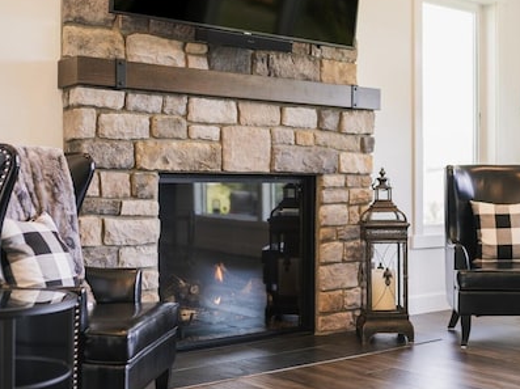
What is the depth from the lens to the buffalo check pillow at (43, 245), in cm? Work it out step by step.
Edge pixels: (4, 257), (72, 258)
Actual size across the line of sight ≈ 24.7 cm
Apparent size = √((72 - 4)² + (258 - 257)²) = 68 px
Focal length ≈ 760 px
Depth = focal length · actual size / apparent size = 760 · 24.7 / 68 = 276.1 cm
